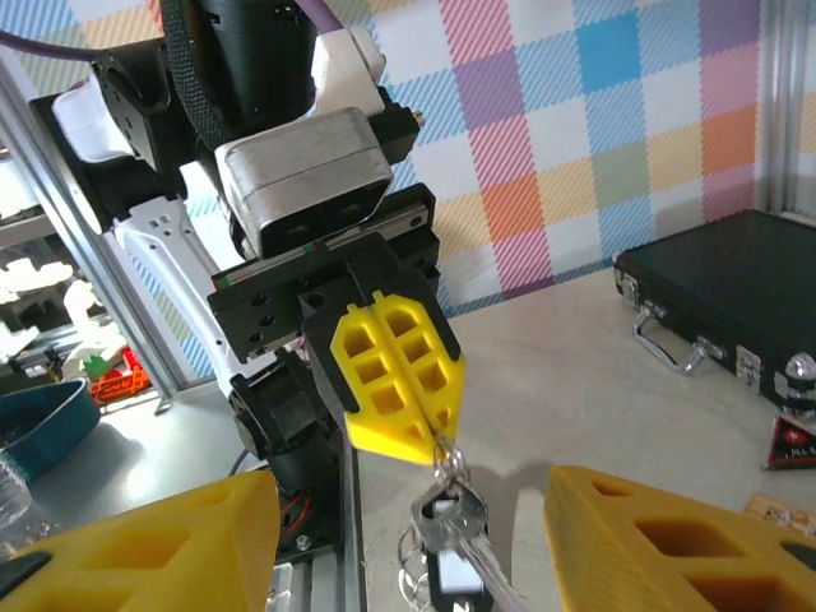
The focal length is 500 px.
From the end effector fingertips to the red-and-black triangular tag it is forty-five centimetres.
